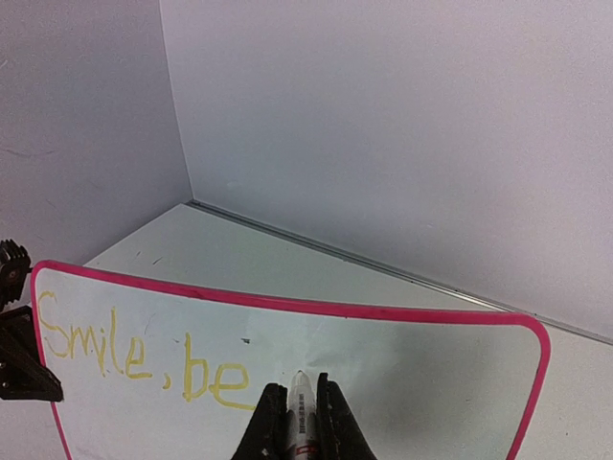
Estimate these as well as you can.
true distance the surface at (429, 34) to the white marker at (302, 401) - 17.9 inches
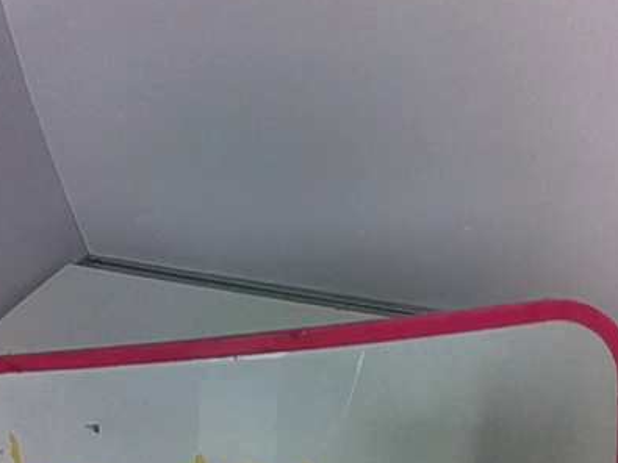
true distance the surface at (143, 97) to the surface at (371, 36) - 12.0 inches
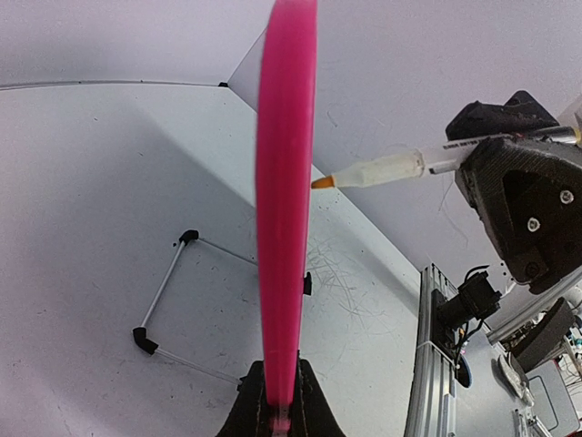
true distance the surface at (107, 212) to the surface at (325, 249) - 13.6 inches
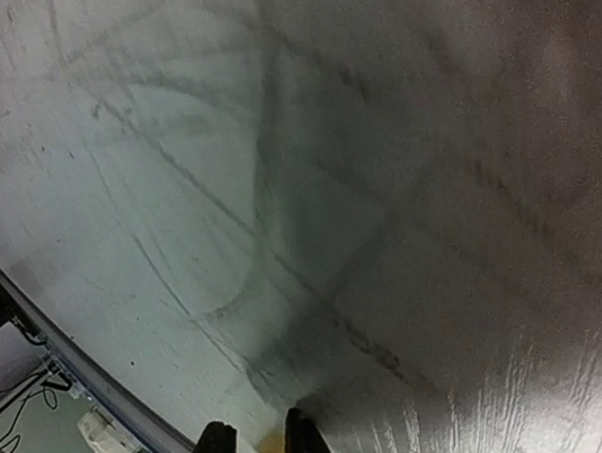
true distance the surface at (348, 292) to the surface at (301, 395) - 1.8 inches
